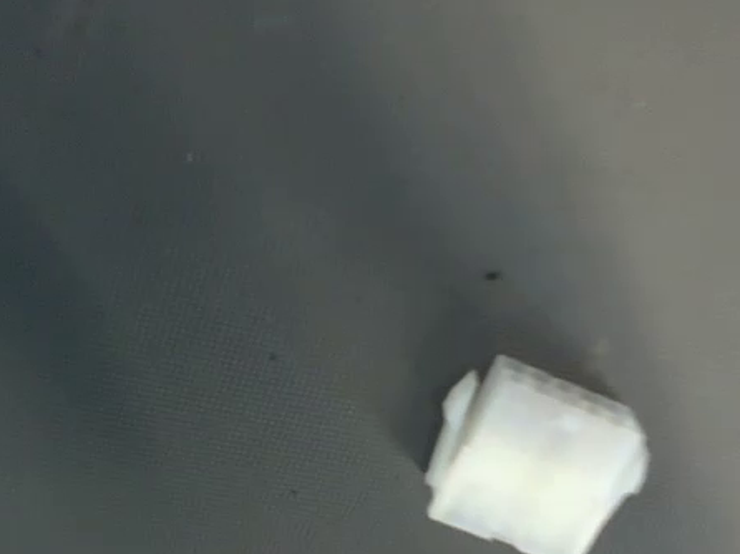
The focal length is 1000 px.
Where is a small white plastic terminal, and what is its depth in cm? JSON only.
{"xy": [538, 460], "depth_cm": 15.2}
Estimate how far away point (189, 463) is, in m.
0.16
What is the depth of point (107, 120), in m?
0.14
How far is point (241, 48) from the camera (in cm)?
13.5
